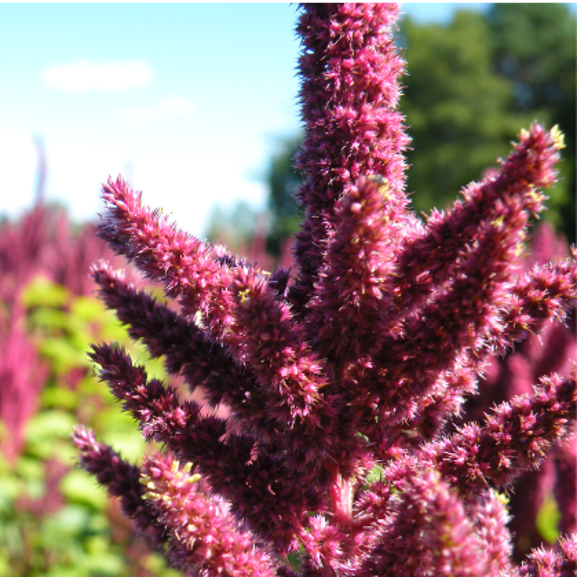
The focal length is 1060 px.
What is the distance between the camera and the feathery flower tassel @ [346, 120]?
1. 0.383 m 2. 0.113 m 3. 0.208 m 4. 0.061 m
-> 1
